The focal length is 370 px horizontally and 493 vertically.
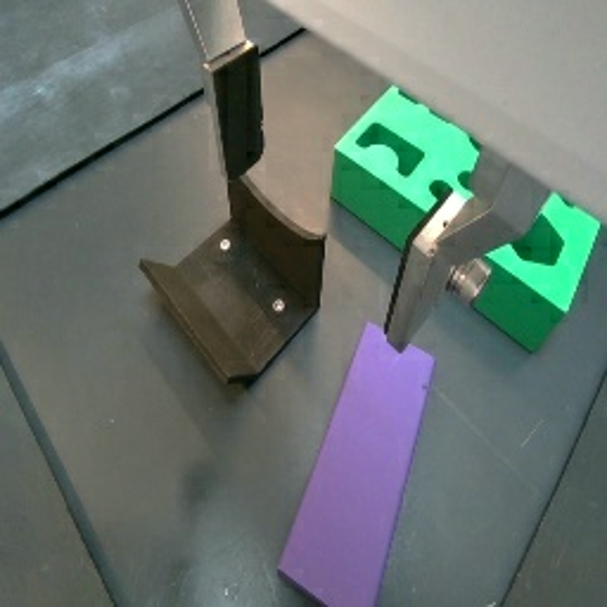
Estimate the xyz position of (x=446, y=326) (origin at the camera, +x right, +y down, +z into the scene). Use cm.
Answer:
(13.8, 1.5, 33.8)

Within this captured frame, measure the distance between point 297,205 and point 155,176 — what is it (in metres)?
0.164

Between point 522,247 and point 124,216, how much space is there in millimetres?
405

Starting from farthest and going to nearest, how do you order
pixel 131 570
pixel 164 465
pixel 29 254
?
pixel 29 254
pixel 164 465
pixel 131 570

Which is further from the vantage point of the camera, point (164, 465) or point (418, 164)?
point (418, 164)

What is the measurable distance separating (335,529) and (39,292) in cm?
31.1

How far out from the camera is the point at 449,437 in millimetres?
292

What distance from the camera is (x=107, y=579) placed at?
0.245m

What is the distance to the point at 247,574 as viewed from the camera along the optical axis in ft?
0.811

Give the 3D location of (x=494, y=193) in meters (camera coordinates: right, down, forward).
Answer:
(0.049, -0.021, 0.092)

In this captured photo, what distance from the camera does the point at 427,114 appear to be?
15.56 inches

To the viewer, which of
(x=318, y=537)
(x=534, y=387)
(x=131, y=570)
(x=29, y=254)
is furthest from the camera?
(x=29, y=254)

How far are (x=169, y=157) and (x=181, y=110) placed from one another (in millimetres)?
71

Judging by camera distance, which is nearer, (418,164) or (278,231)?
(278,231)

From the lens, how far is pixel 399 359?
0.281 meters

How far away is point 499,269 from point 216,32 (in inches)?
10.50

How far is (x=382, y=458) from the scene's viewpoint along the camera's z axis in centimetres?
24.8

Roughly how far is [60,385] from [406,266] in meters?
0.302

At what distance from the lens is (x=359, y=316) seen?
0.341 m

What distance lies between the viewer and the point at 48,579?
0.720 ft

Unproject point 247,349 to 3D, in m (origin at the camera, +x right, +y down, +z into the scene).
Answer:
(-0.041, 0.029, 0.315)

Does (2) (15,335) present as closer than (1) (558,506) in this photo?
No

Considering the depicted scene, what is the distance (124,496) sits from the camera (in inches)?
10.52
